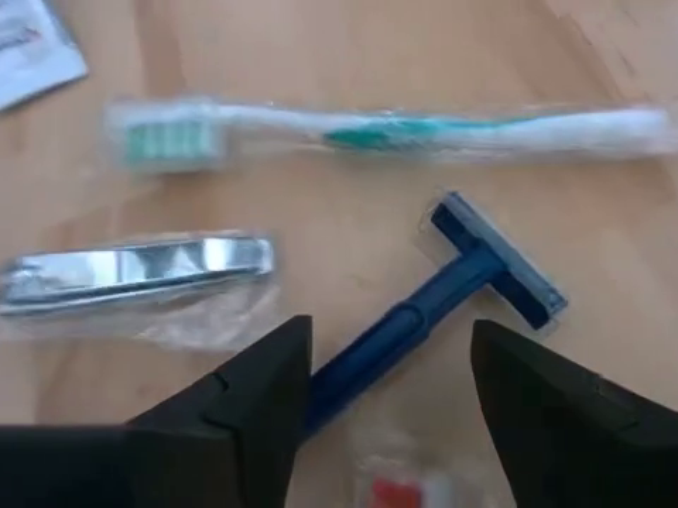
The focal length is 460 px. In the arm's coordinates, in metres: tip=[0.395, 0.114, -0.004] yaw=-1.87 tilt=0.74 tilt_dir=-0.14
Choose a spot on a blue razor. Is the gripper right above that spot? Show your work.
Blue razor: pixel (458, 287)
Going straight down, the gripper lands at: (401, 333)
Offset right in the image ≈ 0.014 m
Offset up in the image ≈ 0.011 m
Image right, in the arm's axes = (cos(yaw), sin(yaw)) = (cos(-1.87), sin(-1.87)) = (-0.295, -0.956)
Image up, in the arm's axes = (-sin(yaw), cos(yaw)) = (0.956, -0.295)
Move = offset right × image right + offset up × image up = 0.014 × (-0.295, -0.956) + 0.011 × (0.956, -0.295) = (0.006, -0.017) m
Target = tip + move = (0.395, 0.114) + (0.006, -0.017) = (0.401, 0.097) m
Distance to move = √(0.006² + (-0.017)²) = 0.018 m
Lined up (within 0.02 m)? 0.018 < 0.02, so yes
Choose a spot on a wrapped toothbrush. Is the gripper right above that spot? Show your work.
Wrapped toothbrush: pixel (390, 127)
Going straight down, the gripper lands at: (401, 333)
Offset right in the image ≈ -0.002 m
Offset up in the image ≈ 0.059 m
Image right, in the arm's axes = (cos(yaw), sin(yaw)) = (cos(-1.87), sin(-1.87)) = (-0.295, -0.956)
Image up, in the arm's axes = (-sin(yaw), cos(yaw)) = (0.956, -0.295)
Move = offset right × image right + offset up × image up = -0.002 × (-0.295, -0.956) + 0.059 × (0.956, -0.295) = (0.057, -0.015) m
Target = tip + move = (0.395, 0.114) + (0.057, -0.015) = (0.452, 0.099) m
Distance to move = √(0.057² + (-0.015)²) = 0.059 m
Lined up (within 0.02 m)? 0.059 ≥ 0.02, so no
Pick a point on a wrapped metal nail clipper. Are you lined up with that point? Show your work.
Wrapped metal nail clipper: pixel (136, 268)
Going straight down, the gripper lands at: (401, 333)
Offset right in the image ≈ -0.071 m
Offset up in the image ≈ 0.020 m
Image right, in the arm's axes = (cos(yaw), sin(yaw)) = (cos(-1.87), sin(-1.87)) = (-0.295, -0.956)
Image up, in the arm's axes = (-sin(yaw), cos(yaw)) = (0.956, -0.295)
Move = offset right × image right + offset up × image up = -0.071 × (-0.295, -0.956) + 0.020 × (0.956, -0.295) = (0.040, 0.062) m
Target = tip + move = (0.395, 0.114) + (0.040, 0.062) = (0.435, 0.176) m
Distance to move = √(0.040² + 0.062²) = 0.074 m
Lined up (within 0.02 m)? 0.074 ≥ 0.02, so no
